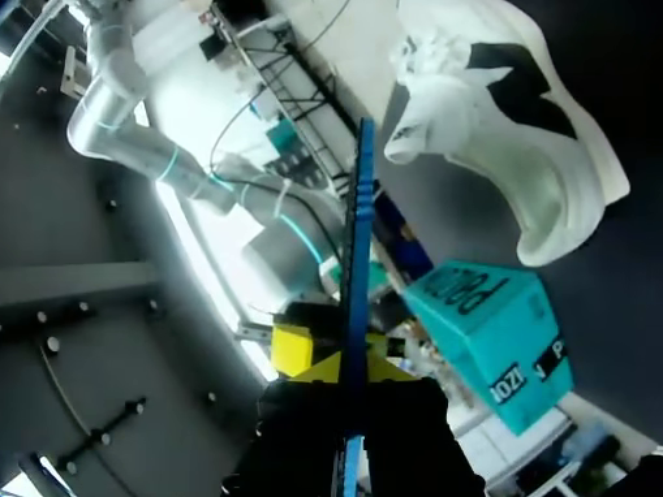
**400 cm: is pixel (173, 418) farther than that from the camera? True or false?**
false

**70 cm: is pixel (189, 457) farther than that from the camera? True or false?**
true

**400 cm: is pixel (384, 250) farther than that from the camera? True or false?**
false

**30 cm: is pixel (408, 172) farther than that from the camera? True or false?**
true

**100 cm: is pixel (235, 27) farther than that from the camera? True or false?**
true

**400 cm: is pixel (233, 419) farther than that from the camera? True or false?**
false

